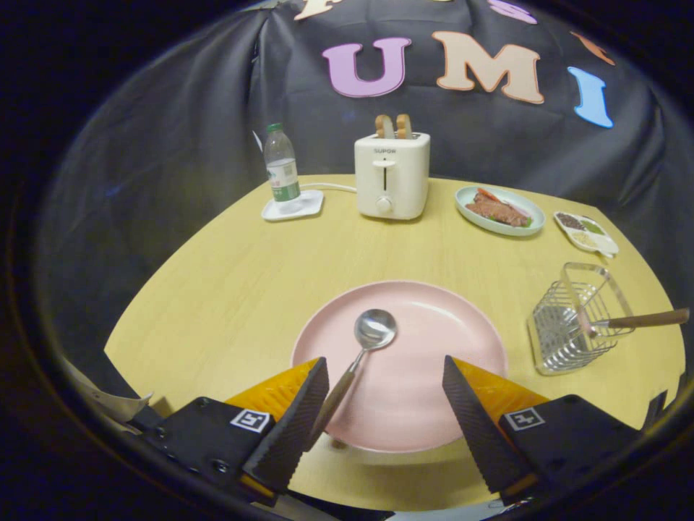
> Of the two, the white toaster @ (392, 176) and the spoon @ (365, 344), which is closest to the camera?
the spoon
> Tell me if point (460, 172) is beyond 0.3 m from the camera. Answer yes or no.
yes
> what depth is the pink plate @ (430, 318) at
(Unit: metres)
0.246 m
